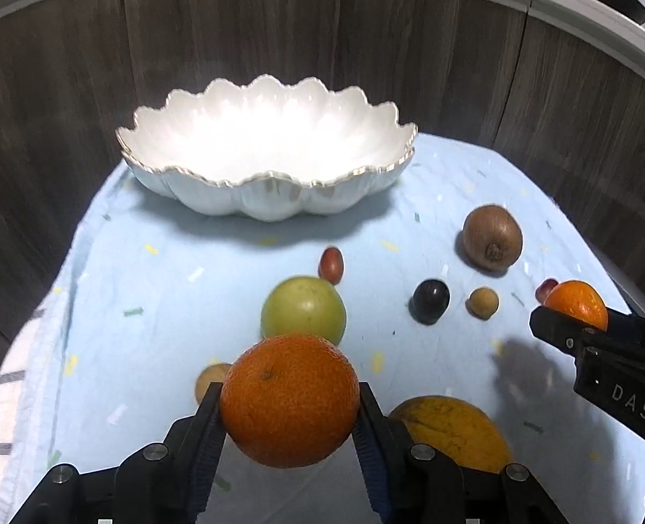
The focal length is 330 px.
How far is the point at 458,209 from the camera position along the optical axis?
32.5 cm

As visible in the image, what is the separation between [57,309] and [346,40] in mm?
707

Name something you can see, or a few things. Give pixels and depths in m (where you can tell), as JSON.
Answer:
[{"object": "light blue tablecloth", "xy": [164, 317], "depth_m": 0.191}, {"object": "yellow mango", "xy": [453, 433], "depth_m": 0.129}, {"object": "green apple", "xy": [303, 309], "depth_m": 0.164}, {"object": "small tan fruit", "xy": [205, 380]}, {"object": "big orange", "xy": [290, 401], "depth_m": 0.083}, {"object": "scalloped white bowl", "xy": [265, 194], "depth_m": 0.206}]

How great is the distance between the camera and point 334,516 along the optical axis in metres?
0.12

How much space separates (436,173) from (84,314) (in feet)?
1.27

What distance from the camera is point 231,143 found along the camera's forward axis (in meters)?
0.36

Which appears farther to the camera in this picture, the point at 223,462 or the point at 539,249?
the point at 539,249

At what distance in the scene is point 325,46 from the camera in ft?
1.99

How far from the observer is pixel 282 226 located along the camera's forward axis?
267 millimetres

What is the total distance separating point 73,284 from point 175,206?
0.12 m

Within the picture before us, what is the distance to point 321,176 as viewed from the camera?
1.062 feet

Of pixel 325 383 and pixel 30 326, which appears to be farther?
pixel 30 326

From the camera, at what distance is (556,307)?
152mm

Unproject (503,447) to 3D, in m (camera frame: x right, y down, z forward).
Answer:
(0.092, 0.086, 0.125)

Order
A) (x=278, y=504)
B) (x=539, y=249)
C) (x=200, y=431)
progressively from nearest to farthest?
1. (x=200, y=431)
2. (x=278, y=504)
3. (x=539, y=249)

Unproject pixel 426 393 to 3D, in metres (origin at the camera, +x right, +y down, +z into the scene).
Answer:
(0.063, 0.075, 0.177)

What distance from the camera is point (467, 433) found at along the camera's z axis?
12.8 centimetres

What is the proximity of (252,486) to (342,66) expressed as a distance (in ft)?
2.47
